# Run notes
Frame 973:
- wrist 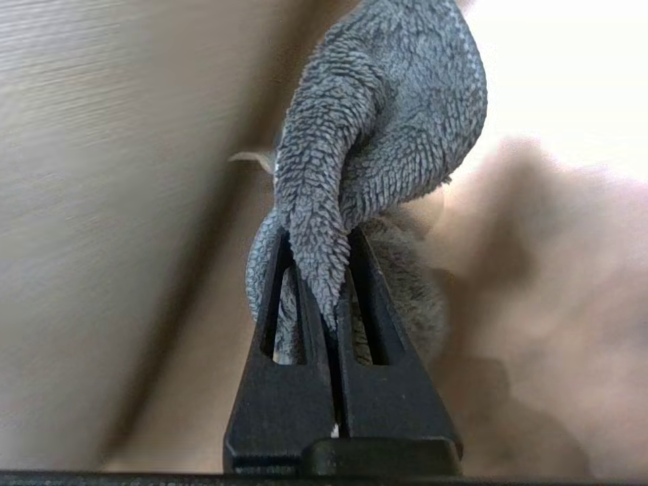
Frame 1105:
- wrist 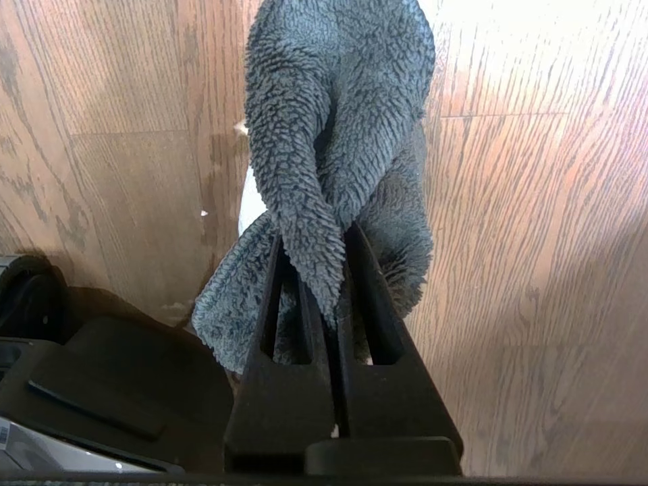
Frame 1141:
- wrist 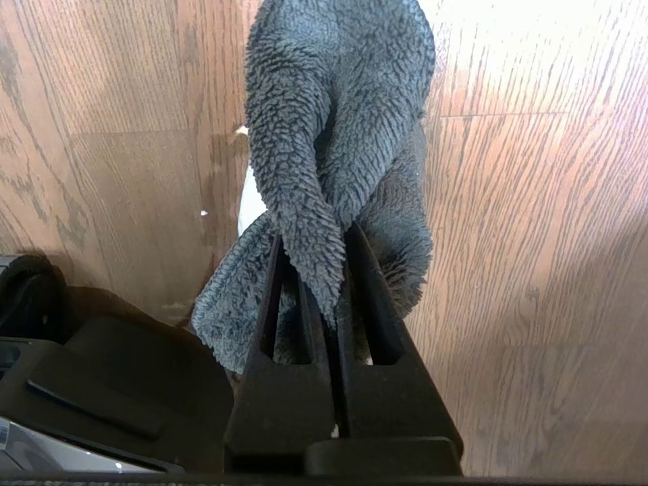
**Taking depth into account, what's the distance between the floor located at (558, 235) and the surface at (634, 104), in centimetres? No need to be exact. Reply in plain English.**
roughly 16cm

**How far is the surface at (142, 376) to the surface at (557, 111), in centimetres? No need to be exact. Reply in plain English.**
They're about 53cm apart.

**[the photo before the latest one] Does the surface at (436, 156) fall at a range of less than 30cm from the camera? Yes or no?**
no

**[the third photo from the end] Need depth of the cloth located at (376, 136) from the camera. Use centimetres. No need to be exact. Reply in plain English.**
About 12cm.

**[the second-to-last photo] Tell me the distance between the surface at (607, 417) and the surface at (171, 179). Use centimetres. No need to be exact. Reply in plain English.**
Close to 73cm.

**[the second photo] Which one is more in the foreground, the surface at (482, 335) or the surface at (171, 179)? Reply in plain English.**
That would be the surface at (171, 179).

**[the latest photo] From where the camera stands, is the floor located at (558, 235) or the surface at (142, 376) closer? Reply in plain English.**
Closer: the surface at (142, 376)

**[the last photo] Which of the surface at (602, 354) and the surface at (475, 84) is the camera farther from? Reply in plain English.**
The surface at (602, 354) lies farther out.

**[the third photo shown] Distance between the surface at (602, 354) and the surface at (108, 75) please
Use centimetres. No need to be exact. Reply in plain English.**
Looks like 72cm.

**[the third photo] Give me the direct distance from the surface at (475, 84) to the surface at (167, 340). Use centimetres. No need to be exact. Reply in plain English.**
They're about 47cm apart.

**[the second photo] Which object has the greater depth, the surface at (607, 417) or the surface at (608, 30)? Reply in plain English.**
The surface at (607, 417) is more distant.

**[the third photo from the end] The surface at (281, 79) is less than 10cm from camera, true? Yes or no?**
no

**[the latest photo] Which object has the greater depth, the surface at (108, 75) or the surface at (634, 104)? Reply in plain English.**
It's the surface at (634, 104).

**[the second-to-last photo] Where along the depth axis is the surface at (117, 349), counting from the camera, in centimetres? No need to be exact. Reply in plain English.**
Somewhere near 50cm.

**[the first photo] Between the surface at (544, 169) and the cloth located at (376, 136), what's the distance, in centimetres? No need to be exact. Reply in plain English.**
Around 9cm.

